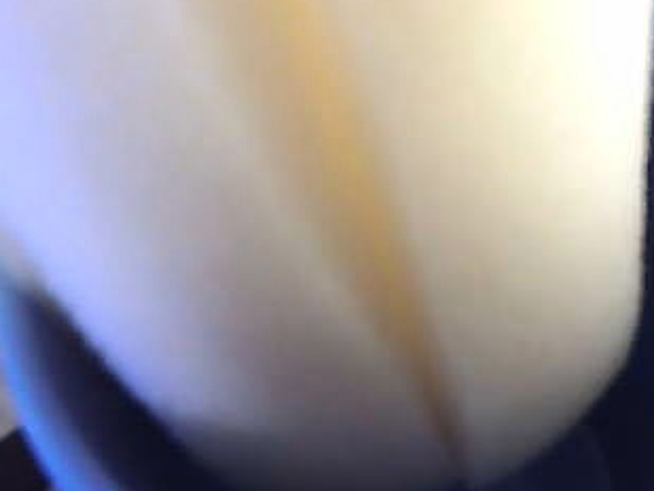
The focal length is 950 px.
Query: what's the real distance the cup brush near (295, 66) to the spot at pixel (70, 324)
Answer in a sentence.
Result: The direct distance between the cup brush near (295, 66) and the spot at pixel (70, 324) works out to 2.7 cm.
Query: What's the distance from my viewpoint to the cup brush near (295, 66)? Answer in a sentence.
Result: Along the camera's viewing axis, the cup brush near (295, 66) is 7.4 cm out.
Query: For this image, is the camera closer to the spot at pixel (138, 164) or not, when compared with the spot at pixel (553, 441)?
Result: Yes
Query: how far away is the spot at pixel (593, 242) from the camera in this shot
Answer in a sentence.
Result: The camera is separated from the spot at pixel (593, 242) by 8.2 cm.
